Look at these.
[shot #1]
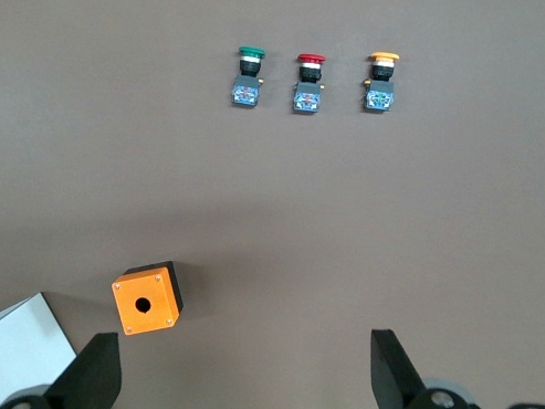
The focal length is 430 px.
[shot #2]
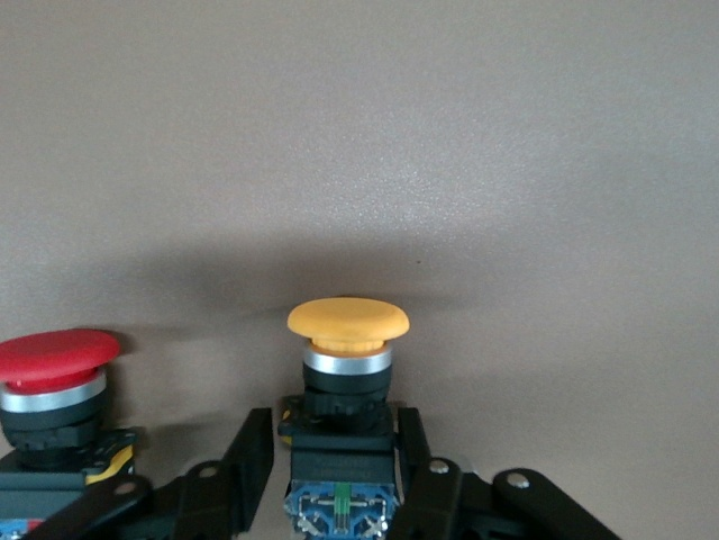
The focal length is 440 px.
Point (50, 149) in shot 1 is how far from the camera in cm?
62.9

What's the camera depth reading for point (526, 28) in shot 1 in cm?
58.6

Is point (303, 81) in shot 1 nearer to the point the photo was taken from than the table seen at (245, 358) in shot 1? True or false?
True

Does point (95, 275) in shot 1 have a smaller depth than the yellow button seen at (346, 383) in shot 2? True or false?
False

